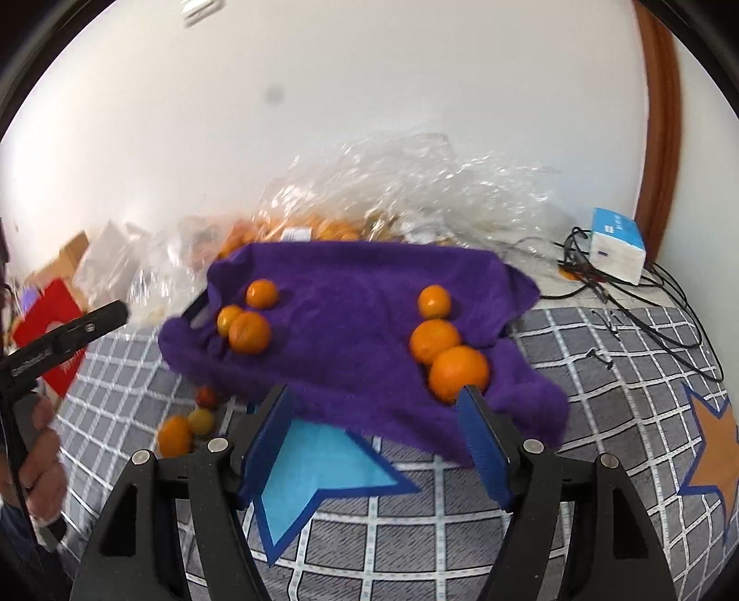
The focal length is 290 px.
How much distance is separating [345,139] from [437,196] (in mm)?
178

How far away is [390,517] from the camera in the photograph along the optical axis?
0.480 feet

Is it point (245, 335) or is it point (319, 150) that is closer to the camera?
point (245, 335)

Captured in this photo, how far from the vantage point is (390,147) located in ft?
1.237

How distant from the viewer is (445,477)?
0.533 feet

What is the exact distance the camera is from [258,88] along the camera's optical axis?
1.088 ft

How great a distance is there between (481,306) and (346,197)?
0.262m

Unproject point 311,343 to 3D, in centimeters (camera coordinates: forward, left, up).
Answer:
(26.1, 5.9, -2.8)

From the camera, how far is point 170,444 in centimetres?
16.6

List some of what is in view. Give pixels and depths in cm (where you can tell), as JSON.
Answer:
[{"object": "blue-white box", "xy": [619, 250]}, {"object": "purple cloth", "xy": [351, 333], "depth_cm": 26.7}, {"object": "checked tablecloth", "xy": [416, 532], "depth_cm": 13.7}]

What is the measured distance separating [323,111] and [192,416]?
0.443 m

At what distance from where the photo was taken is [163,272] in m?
0.346

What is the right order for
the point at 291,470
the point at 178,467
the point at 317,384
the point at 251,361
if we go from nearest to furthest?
1. the point at 178,467
2. the point at 291,470
3. the point at 317,384
4. the point at 251,361

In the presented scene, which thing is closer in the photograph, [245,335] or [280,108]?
[245,335]

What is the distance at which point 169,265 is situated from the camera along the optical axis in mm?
350

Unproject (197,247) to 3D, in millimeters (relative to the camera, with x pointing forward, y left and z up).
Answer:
(366, 271, 103)

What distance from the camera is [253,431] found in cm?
7.5

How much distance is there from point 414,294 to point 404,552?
239 millimetres
